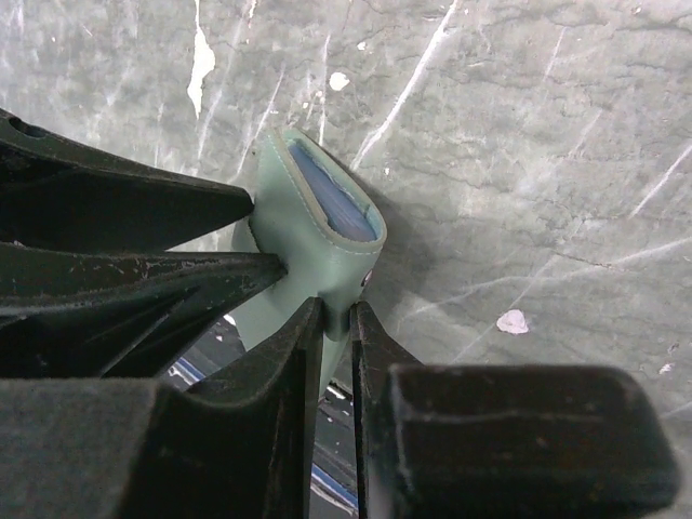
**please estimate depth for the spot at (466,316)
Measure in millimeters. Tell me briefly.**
153 millimeters from the camera.

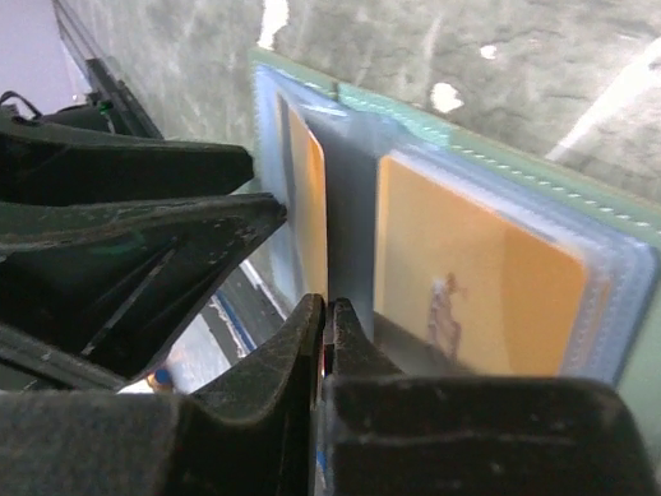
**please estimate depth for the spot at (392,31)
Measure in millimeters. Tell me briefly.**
116 millimeters from the camera.

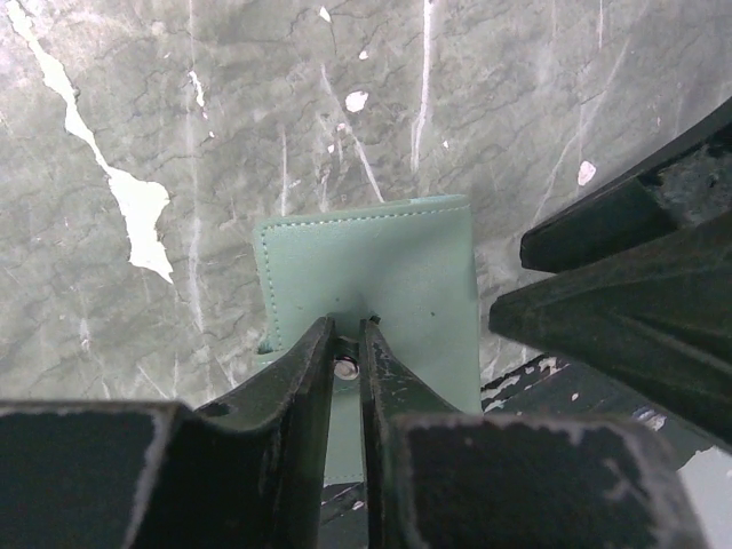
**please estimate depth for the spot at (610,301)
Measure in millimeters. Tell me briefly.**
114 millimeters from the camera.

